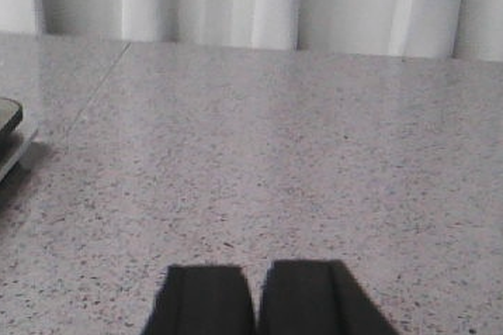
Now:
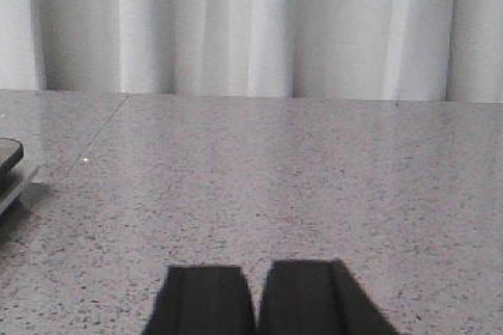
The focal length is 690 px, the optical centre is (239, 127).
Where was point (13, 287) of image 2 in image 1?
[12, 260]
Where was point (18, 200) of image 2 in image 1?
[18, 163]
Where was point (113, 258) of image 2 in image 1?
[112, 230]
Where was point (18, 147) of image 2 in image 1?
[18, 109]
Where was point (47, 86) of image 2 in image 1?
[46, 30]
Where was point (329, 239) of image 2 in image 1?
[330, 215]
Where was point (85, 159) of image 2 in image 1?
[85, 117]
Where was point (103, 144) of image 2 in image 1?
[103, 99]
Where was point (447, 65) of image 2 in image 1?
[457, 20]
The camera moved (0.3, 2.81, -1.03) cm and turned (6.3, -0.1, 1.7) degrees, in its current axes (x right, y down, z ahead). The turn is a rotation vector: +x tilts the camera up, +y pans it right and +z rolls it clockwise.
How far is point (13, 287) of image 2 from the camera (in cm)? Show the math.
Same point in image 1: (12, 260)
Lens distortion: small
Without the rotation = (12, 260) rotated by (-6.3, 0.1, -1.7) degrees = (12, 348)
Shift in y = 348 - 287 = 61 px
Pixels from centre = 348 - 127 = 221 px
Depth = (focal length * move down - pixels from centre * move ahead) / shift = (690 * 2.81 - 221 * (-1.03)) / 61 = (1938.9 - (-227.63)) / 61 = 2166.53 / 61 = 35.5 cm
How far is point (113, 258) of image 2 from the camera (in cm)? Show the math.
Same point in image 1: (112, 230)
Lens distortion: small
Without the rotation = (112, 230) rotated by (-6.3, 0.1, -1.7) degrees = (115, 313)
Shift in y = 313 - 258 = 55 px
Pixels from centre = 313 - 127 = 186 px
Depth = (focal length * move down - pixels from centre * move ahead) / shift = (690 * 2.81 - 186 * (-1.03)) / 55 = (1938.9 - (-191.58)) / 55 = 2130.48 / 55 = 38.7 cm
